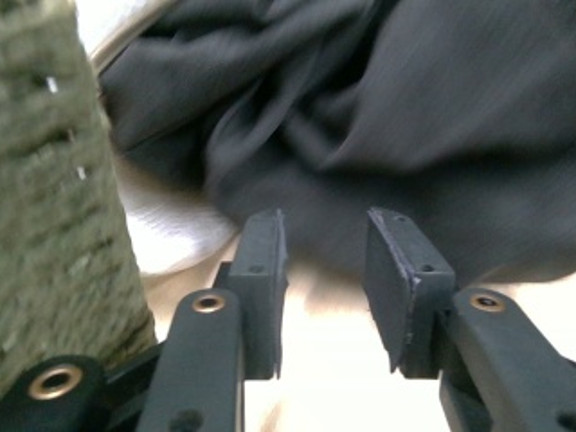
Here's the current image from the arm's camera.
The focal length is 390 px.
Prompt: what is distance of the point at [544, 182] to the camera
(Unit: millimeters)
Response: 171

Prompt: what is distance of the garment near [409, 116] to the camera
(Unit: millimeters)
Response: 167

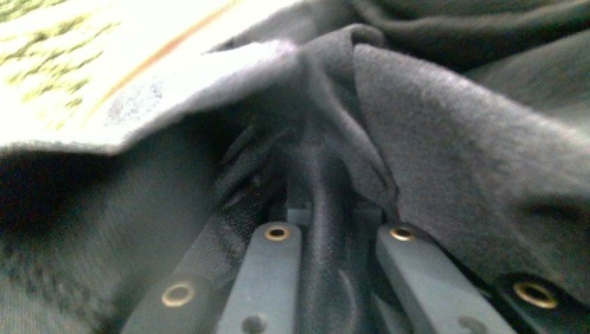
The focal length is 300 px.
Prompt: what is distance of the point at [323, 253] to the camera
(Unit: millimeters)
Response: 80

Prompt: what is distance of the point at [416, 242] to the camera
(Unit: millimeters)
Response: 73

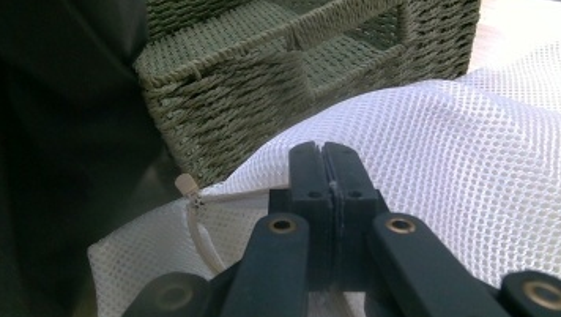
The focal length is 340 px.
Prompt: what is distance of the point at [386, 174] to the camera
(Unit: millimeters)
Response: 138

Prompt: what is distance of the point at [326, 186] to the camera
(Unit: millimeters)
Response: 85

